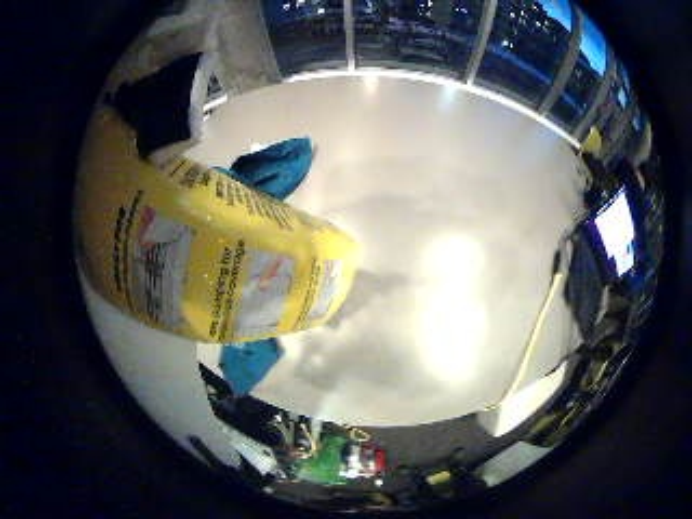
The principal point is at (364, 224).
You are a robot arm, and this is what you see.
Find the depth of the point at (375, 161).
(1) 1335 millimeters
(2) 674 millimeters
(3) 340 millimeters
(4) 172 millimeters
(3) 340 millimeters
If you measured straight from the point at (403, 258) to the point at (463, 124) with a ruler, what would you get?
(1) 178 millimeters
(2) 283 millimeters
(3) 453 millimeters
(3) 453 millimeters
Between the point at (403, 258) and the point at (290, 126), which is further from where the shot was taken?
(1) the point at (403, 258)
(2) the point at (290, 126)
(2) the point at (290, 126)
